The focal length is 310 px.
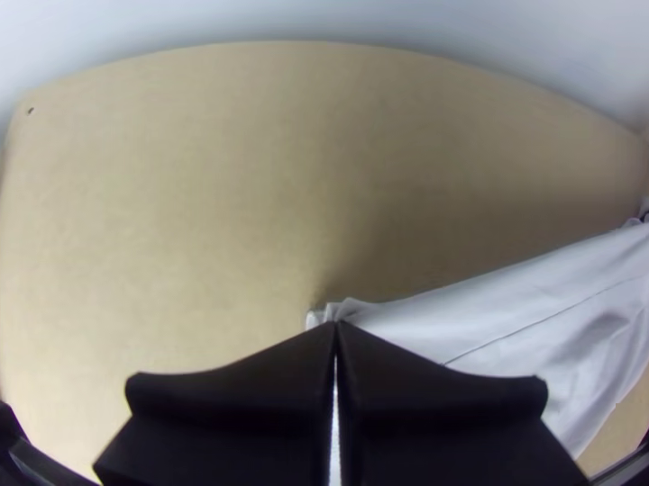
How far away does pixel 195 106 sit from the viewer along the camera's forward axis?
6.86 inches

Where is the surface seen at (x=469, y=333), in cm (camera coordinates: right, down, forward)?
(8.5, 5.3, 16.4)

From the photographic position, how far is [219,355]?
13.9 centimetres

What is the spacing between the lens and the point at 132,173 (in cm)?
15.4

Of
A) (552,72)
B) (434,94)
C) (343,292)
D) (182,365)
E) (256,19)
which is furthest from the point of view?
(552,72)

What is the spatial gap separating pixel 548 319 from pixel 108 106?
0.349 meters

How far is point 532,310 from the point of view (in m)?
0.175

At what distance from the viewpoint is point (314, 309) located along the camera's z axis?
0.510 ft

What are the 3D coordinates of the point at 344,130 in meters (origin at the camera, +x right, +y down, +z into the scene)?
(0.013, -0.073, 0.191)

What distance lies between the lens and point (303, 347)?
0.075m

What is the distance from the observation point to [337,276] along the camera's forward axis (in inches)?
6.41

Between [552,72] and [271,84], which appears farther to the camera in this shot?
[552,72]

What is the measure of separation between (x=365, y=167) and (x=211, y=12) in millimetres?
258

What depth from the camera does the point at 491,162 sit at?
0.215m

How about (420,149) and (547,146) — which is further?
(547,146)

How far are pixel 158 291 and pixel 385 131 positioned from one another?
170 mm

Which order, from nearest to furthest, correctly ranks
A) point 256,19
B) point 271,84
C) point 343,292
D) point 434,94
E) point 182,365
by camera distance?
1. point 182,365
2. point 343,292
3. point 271,84
4. point 434,94
5. point 256,19

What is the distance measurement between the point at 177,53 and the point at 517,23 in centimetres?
42.5

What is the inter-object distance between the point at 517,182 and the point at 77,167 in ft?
1.061

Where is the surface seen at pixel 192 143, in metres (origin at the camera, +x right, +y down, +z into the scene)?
(-0.079, -0.059, 0.167)

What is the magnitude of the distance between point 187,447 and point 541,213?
0.907 feet

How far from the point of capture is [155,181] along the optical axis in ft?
0.512

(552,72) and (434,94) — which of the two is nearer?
(434,94)
